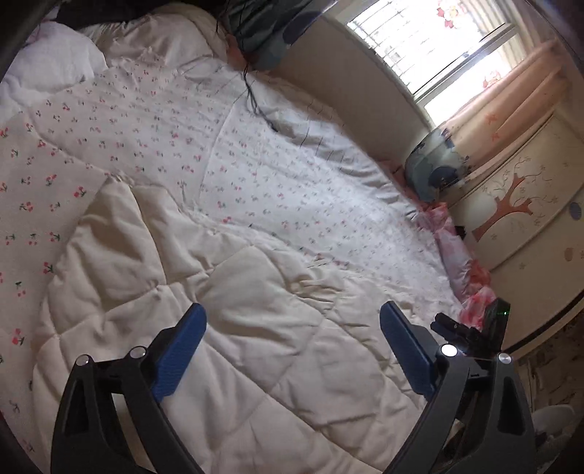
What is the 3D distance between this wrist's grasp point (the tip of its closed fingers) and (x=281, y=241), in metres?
0.183

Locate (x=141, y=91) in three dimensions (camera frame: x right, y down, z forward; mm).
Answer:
(-274, -273, 264)

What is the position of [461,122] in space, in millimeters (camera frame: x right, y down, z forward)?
(916, -651, 820)

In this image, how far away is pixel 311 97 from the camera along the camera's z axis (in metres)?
0.743

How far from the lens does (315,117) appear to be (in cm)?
68.7

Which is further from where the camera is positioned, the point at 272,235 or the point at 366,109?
the point at 366,109

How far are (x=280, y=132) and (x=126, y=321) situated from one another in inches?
21.22

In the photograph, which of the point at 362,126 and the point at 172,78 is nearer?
the point at 172,78

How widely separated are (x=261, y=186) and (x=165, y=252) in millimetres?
208

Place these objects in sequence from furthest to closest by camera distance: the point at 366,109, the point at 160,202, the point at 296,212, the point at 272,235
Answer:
the point at 366,109 > the point at 296,212 > the point at 272,235 > the point at 160,202

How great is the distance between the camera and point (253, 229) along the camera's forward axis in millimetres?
285

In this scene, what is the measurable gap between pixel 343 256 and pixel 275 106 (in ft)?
1.557

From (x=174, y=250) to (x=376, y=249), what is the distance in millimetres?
439

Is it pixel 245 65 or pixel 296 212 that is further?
pixel 245 65

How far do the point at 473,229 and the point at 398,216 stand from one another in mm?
997

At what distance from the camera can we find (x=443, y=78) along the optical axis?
78.5 centimetres

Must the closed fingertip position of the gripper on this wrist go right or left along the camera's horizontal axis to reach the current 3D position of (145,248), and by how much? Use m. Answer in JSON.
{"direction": "left", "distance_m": 0.138}

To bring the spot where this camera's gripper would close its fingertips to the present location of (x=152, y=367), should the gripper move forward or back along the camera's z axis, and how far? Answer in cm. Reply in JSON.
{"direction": "back", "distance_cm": 7.3}

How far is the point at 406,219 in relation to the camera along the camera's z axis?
817 millimetres

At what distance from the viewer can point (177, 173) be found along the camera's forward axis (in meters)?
0.253

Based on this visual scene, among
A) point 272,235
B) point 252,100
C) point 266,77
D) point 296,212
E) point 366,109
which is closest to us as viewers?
point 272,235

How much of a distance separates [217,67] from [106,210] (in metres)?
0.534

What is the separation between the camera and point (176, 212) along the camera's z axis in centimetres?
22.3

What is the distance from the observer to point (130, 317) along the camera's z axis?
5.36 inches

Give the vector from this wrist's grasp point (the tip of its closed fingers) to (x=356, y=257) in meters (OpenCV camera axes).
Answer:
(0.124, -0.005, 0.292)

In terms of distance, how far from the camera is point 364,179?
0.738m

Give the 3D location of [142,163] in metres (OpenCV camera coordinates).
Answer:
(-0.188, -0.099, 0.221)
